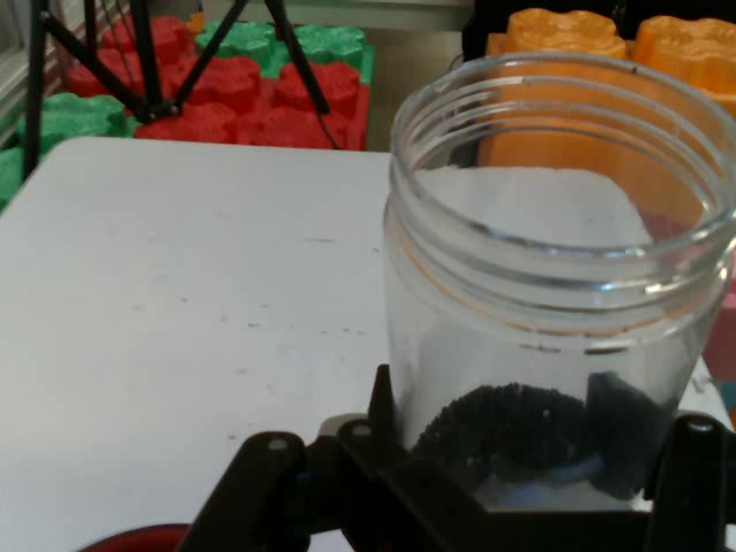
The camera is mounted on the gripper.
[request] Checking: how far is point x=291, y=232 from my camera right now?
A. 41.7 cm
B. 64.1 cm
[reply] B. 64.1 cm
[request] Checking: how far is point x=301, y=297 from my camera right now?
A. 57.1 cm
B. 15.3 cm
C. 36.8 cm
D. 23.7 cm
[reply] A. 57.1 cm
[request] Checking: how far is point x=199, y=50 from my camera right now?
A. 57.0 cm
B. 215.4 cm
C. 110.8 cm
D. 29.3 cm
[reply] C. 110.8 cm
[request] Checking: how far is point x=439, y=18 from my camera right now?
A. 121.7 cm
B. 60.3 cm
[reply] A. 121.7 cm
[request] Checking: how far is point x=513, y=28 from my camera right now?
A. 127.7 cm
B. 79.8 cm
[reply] B. 79.8 cm
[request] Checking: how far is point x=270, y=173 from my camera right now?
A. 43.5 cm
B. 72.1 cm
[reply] B. 72.1 cm
